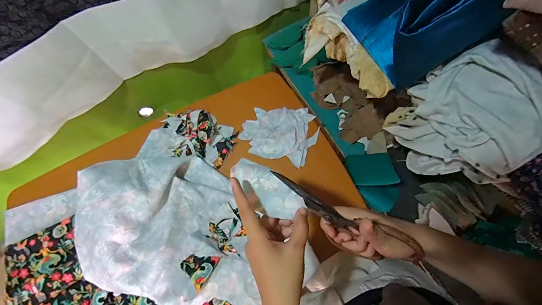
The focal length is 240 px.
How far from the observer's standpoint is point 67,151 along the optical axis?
85.7 centimetres

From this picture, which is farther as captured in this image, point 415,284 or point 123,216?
point 123,216

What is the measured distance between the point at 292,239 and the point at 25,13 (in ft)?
2.265

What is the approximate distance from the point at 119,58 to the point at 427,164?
0.814 metres

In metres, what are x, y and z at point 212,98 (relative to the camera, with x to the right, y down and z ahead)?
(-0.153, -0.140, 0.618)

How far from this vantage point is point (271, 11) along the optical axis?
808 millimetres

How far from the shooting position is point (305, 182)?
0.549 m

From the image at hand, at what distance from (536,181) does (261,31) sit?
83.0 cm

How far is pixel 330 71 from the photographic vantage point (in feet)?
2.338

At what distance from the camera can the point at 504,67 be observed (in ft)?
1.083

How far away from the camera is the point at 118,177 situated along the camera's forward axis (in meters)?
0.481

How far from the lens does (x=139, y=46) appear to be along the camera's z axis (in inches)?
26.78

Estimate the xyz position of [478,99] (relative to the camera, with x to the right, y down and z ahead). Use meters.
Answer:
(0.297, -0.076, 0.341)

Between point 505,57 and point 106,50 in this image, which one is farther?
point 106,50

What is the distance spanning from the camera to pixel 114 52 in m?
0.662

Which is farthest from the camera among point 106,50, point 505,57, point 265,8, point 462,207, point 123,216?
point 265,8

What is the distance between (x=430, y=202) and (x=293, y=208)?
1.558 ft

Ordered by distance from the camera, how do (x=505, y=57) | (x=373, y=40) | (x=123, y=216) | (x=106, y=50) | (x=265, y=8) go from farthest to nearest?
(x=265, y=8), (x=106, y=50), (x=123, y=216), (x=373, y=40), (x=505, y=57)

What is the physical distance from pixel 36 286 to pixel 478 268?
2.407 feet

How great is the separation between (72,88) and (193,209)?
51.8 centimetres

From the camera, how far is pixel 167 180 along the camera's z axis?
50.8 centimetres

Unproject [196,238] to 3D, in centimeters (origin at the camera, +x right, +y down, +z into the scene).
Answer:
(-15.1, 17.4, 48.6)

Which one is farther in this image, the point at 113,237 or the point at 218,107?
the point at 218,107
